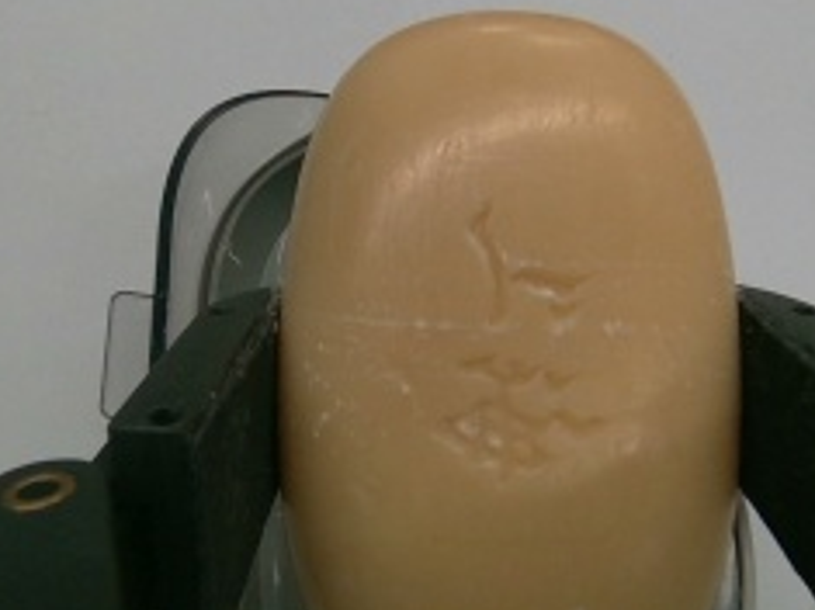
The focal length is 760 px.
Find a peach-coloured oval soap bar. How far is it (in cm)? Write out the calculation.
Pixel: (511, 344)
Endpoints: (282, 363), (736, 363)
Apparent span = 736 - 282 = 454 px
True span ≈ 5.5 cm
Depth = focal length * true span / apparent span = 760 * 5.5 / 454 = 9.2 cm
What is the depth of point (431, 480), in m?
0.084
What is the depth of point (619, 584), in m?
0.083
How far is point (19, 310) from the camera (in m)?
0.185
